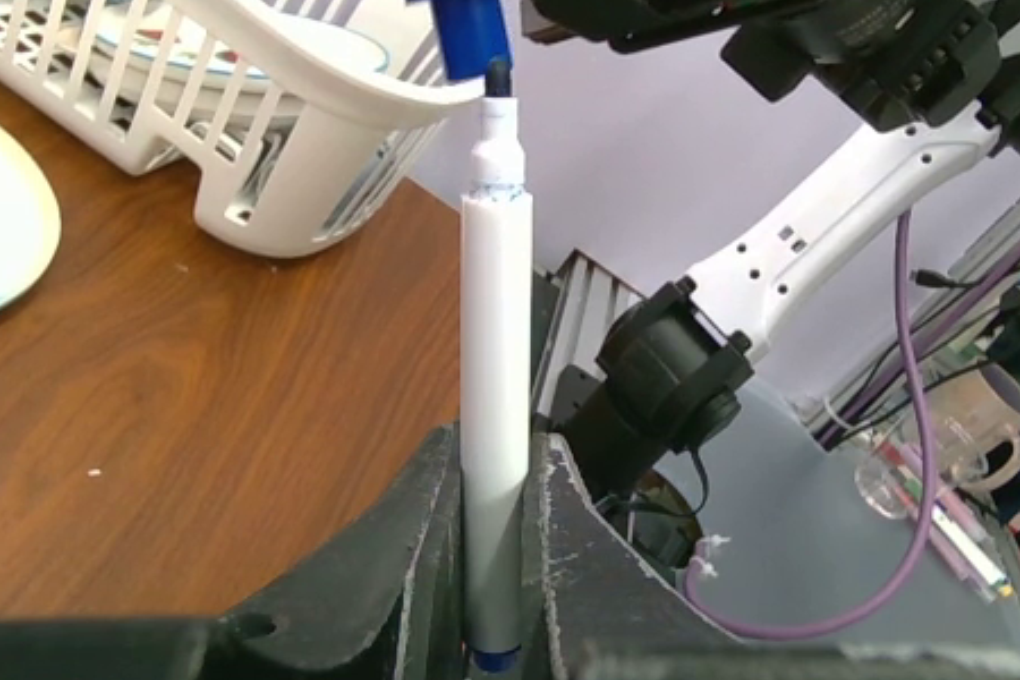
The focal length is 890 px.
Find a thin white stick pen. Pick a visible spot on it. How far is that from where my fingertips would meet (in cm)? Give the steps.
Where the fingertips would meet: at (498, 450), depth ≈ 14.8 cm
Thin white stick pen: at (499, 205), depth ≈ 10.7 cm
Forward = object depth - fingertip depth = 10.7 - 14.8 = -4.1 cm
Right of the fingertips ≈ 0.2 cm
Down from the fingertips ≈ -3.6 cm
Total distance = sqrt(forward^2 + right^2 + down^2) = sqrt((-4.1)^2 + 0.2^2 + (-3.6)^2) = 5.5 cm
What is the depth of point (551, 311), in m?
0.771
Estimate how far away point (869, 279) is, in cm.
82.4
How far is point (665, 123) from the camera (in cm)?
79.1
